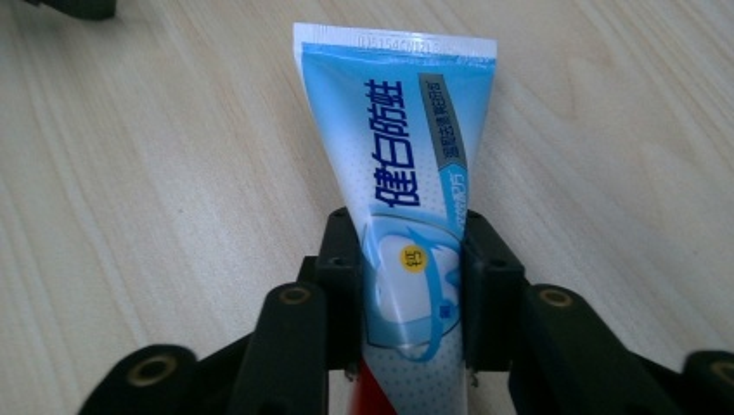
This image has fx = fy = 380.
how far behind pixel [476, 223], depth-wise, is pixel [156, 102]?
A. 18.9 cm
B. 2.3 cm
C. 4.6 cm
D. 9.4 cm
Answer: C
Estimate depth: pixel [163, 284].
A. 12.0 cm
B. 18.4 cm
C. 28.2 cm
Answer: A
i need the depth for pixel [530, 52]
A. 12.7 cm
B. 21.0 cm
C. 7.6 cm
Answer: A
